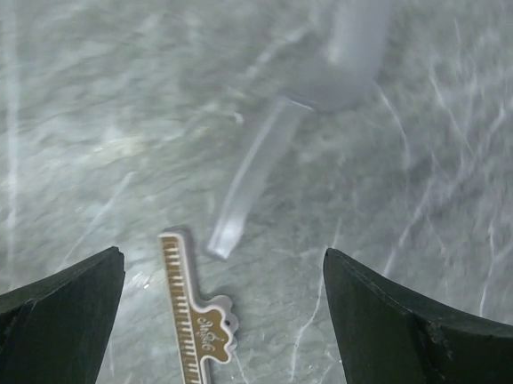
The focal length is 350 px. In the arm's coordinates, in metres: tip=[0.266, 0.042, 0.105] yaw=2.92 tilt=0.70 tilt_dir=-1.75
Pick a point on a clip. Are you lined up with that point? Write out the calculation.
Clip: at (196, 334)
Going straight down, the gripper lands at: (233, 213)
Gap right in the image ≈ -0.028 m
Gap up in the image ≈ -0.087 m
Image right, in the arm's axes = (cos(yaw), sin(yaw)) = (cos(2.92), sin(2.92)) = (-0.976, 0.220)
Image up, in the arm's axes = (-sin(yaw), cos(yaw)) = (-0.220, -0.976)
Move = gap right × image right + gap up × image up = -0.028 × (-0.976, 0.220) + (-0.087) × (-0.220, -0.976) = (0.046, 0.079) m
New position = tip + move = (0.266, 0.042) + (0.046, 0.079) = (0.312, 0.121) m
Length of the move = √(0.046² + 0.079²) = 0.091 m
Lined up (within 0.02 m)? 0.091 ≥ 0.02, so no
